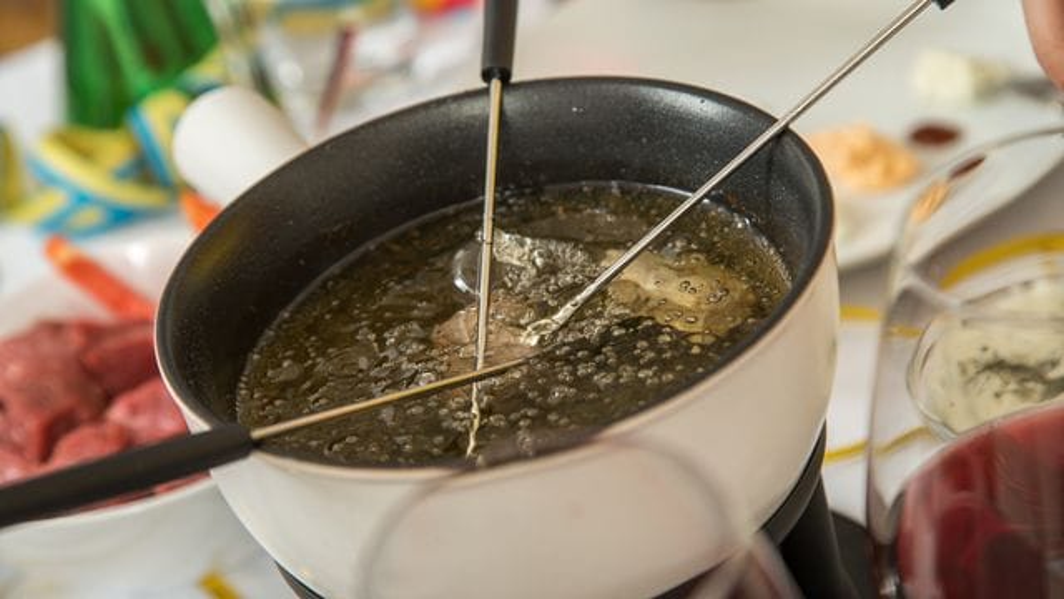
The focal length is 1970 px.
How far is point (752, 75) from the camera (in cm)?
90.3
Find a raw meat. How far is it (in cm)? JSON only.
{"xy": [88, 443], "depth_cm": 71.9}
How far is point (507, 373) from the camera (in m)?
0.503
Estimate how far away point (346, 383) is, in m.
0.523
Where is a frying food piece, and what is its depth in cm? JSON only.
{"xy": [684, 293], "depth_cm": 52.8}
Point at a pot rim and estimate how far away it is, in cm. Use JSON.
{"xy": [584, 436], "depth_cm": 43.4}
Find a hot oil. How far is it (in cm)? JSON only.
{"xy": [532, 283], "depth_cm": 54.6}
